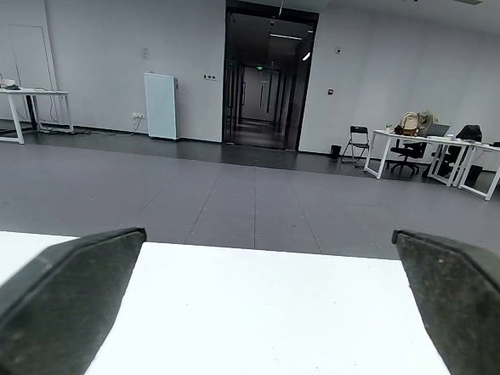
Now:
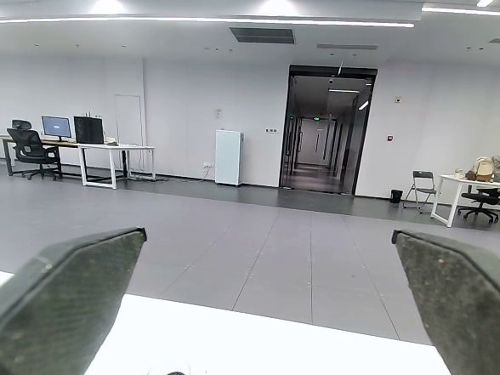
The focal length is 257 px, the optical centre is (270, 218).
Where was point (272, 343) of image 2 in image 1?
[188, 265]
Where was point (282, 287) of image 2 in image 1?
[226, 240]
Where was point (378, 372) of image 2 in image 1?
[288, 277]
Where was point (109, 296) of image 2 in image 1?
on the gripper
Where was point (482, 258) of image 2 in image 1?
on the gripper
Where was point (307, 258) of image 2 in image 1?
[251, 212]
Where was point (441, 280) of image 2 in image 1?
on the gripper
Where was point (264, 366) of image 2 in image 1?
[176, 283]
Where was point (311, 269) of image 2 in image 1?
[255, 221]
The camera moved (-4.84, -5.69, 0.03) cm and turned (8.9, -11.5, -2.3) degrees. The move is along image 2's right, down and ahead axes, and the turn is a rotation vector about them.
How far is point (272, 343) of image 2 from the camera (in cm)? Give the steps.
Same point in image 1: (188, 265)
Lens distortion: small
Corrected for the turn = (188, 265) rotated by (-8.9, 11.5, 2.3) degrees = (237, 303)
Shift in y = 303 - 343 = -40 px
Pixels from centre = 303 - 218 = 85 px
Depth = (focal length * move down - pixels from centre * move ahead) / shift = (257 * (-5.69) - 85 * 0.03) / (-40) = (-1462.33 - 2.55) / (-40) = -1464.88 / (-40) = 36.6 cm
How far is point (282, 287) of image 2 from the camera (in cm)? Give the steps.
Same point in image 1: (226, 240)
Lens distortion: small
Corrected for the turn = (226, 240) rotated by (-8.9, 11.5, 2.3) degrees = (276, 280)
Shift in y = 280 - 287 = -7 px, too small to triangulate
Estimated depth ~ 194.2 cm
